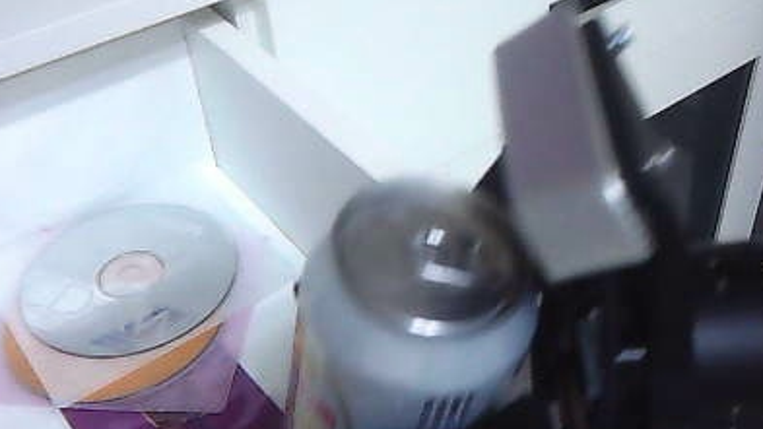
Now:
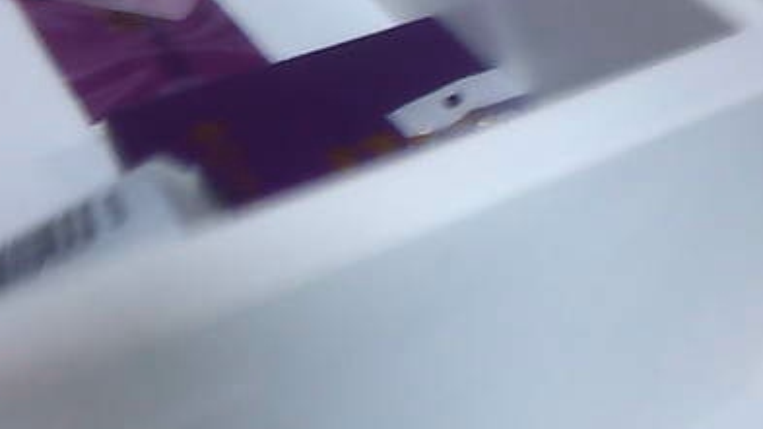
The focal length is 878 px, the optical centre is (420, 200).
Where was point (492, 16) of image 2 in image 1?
hidden
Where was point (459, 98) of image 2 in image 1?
out of view
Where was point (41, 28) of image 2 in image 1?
out of view
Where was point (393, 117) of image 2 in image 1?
out of view
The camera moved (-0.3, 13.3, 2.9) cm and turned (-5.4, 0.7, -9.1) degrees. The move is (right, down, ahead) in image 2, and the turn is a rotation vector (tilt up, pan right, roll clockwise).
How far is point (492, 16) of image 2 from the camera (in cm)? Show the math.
In image 1: hidden, so can't triangulate
Estimated depth ≈ 35.4 cm
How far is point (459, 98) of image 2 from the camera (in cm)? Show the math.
In image 1: out of view, so can't triangulate
Estimated depth ≈ 34.9 cm
